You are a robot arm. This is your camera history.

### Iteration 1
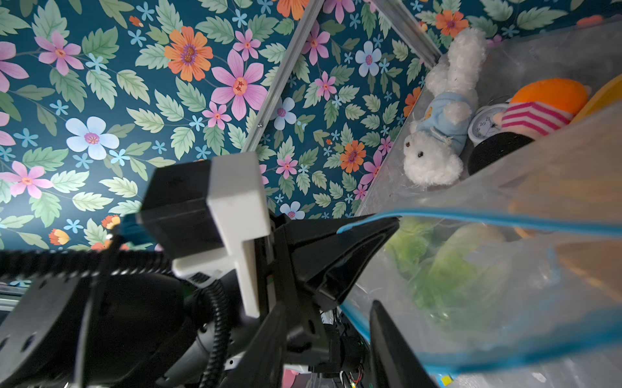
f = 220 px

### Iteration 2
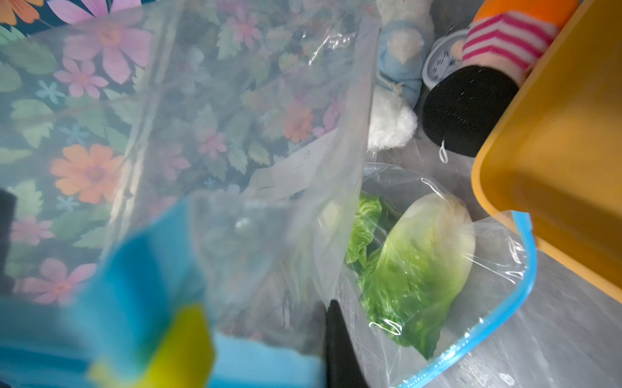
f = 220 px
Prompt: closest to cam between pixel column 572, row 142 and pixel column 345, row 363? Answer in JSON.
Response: {"result": "pixel column 345, row 363"}

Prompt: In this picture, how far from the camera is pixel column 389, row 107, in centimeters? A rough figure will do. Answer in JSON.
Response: {"result_cm": 33}

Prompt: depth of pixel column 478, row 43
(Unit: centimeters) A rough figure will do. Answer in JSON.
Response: {"result_cm": 24}

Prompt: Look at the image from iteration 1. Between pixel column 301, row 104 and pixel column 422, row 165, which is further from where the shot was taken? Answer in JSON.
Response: {"result": "pixel column 301, row 104"}

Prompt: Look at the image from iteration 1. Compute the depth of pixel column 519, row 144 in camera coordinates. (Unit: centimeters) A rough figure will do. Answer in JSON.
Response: {"result_cm": 32}

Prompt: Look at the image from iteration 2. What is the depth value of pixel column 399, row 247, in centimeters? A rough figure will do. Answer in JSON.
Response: {"result_cm": 27}

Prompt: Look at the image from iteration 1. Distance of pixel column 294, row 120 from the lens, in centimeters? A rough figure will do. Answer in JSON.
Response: {"result_cm": 61}

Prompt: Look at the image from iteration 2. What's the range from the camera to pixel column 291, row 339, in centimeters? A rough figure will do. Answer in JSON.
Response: {"result_cm": 7}

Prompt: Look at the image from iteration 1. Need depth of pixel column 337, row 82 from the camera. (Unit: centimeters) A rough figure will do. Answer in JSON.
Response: {"result_cm": 62}

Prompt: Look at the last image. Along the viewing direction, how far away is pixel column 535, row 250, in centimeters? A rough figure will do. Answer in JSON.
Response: {"result_cm": 18}

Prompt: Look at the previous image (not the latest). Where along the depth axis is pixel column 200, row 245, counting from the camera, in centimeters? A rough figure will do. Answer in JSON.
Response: {"result_cm": 9}

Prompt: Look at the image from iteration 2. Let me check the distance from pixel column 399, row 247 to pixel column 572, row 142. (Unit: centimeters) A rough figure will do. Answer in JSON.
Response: {"result_cm": 20}

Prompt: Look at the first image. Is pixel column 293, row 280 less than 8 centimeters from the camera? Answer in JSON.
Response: {"result": false}

